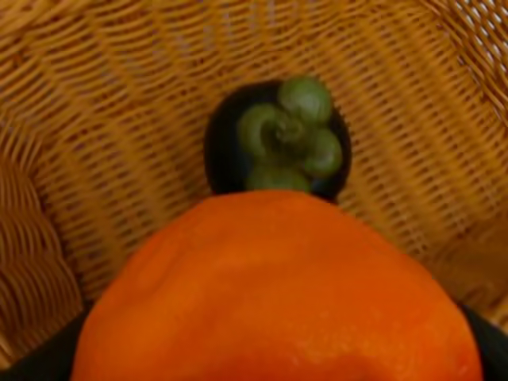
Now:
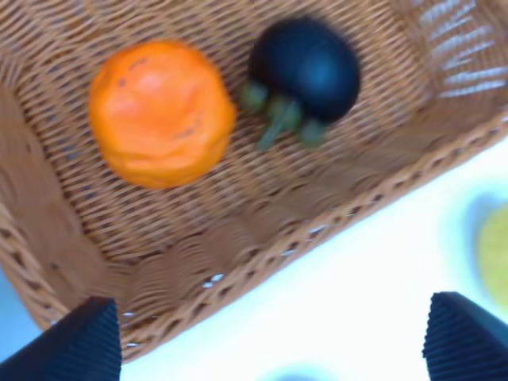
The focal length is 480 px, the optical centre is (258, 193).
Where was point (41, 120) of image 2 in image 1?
[62, 208]
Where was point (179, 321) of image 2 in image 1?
out of view
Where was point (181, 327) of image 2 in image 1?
out of view
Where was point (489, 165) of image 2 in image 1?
out of view
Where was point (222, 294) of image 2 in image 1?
out of view
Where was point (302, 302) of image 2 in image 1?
out of view
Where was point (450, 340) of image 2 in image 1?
on the gripper
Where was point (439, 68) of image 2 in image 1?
out of view
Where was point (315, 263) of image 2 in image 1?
out of view
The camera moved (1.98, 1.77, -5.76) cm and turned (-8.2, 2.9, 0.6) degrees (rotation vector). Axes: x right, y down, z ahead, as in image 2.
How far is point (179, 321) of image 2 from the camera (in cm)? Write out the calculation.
In image 1: out of view, so can't triangulate
Estimated depth ≈ 22.5 cm
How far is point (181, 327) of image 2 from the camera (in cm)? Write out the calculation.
In image 1: out of view, so can't triangulate
Estimated depth ≈ 22.4 cm
